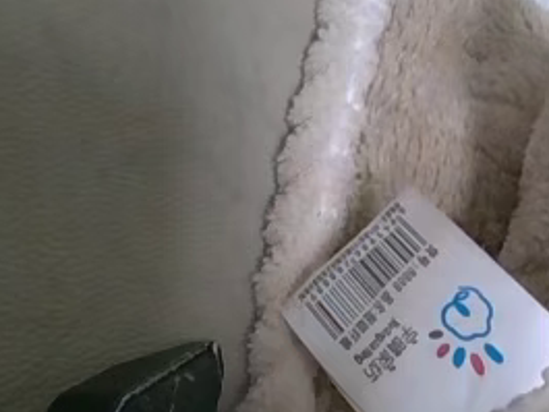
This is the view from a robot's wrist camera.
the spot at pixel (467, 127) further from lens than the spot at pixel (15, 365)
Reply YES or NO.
YES
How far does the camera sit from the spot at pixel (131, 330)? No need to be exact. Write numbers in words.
Four inches
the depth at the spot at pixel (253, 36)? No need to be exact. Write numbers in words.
Four inches
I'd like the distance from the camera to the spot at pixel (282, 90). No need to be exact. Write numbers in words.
Five inches
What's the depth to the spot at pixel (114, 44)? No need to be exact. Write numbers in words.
Four inches
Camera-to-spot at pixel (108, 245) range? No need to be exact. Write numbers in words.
Four inches
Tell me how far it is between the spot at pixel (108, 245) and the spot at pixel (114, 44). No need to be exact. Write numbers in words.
One inch
